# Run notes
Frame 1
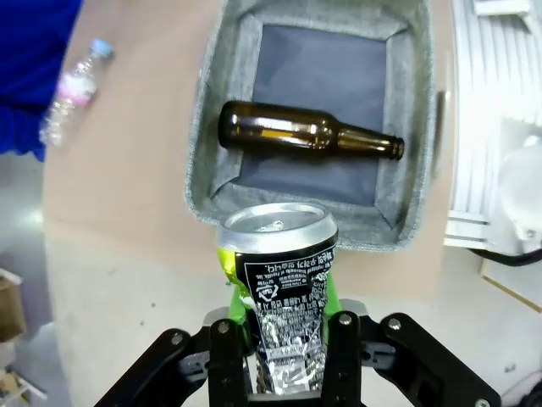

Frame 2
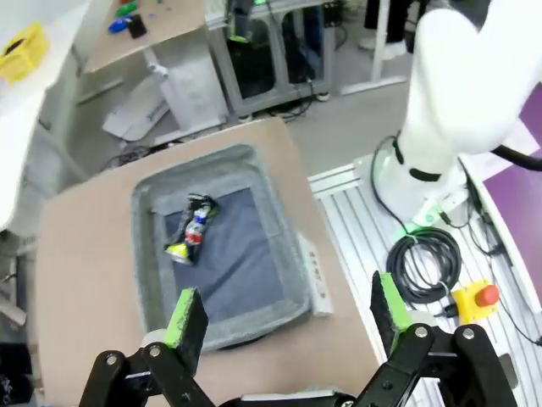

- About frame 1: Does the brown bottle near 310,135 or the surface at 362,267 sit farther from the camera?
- Of the brown bottle near 310,135 and the surface at 362,267, the camera is farther from the surface at 362,267.
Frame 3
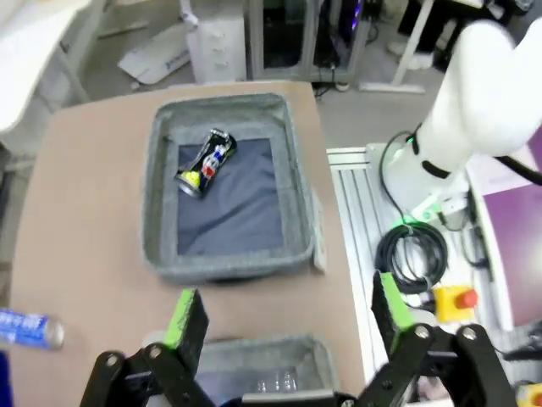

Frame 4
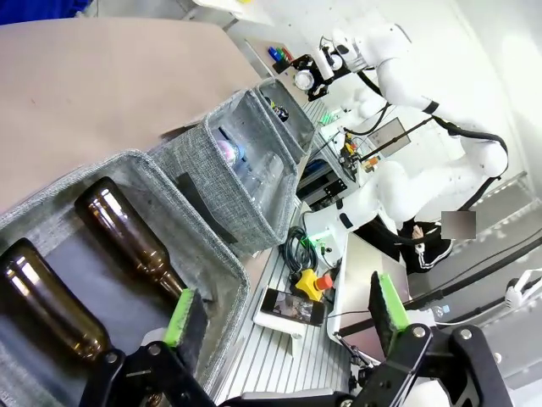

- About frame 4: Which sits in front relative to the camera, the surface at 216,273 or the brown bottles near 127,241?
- Of the brown bottles near 127,241 and the surface at 216,273, the one nearer the lens is the brown bottles near 127,241.
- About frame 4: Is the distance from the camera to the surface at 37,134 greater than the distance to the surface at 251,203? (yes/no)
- No.
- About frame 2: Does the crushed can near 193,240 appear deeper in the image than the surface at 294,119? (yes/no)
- No.
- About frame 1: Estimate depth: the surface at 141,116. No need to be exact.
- Along the camera's viewing axis, the surface at 141,116 is 38 centimetres out.
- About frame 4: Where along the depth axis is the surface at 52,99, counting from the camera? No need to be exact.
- The distance from the camera to the surface at 52,99 is 32 centimetres.
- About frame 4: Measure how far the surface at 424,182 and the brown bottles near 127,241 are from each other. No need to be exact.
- Straight-line distance, the surface at 424,182 to the brown bottles near 127,241: 81 centimetres.
